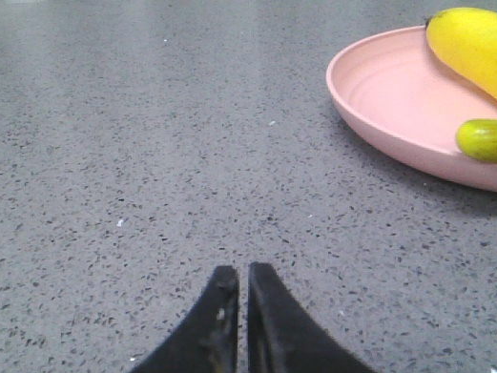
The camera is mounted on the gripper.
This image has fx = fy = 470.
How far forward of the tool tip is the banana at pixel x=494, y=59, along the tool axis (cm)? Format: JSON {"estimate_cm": 17.6}
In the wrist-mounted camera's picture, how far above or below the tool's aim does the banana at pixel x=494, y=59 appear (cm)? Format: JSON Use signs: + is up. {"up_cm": 4.5}
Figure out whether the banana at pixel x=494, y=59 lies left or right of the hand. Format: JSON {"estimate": "right"}
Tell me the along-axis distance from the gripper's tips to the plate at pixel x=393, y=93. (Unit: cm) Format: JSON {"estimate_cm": 21.2}
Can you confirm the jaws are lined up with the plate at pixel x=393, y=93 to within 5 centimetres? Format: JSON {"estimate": false}
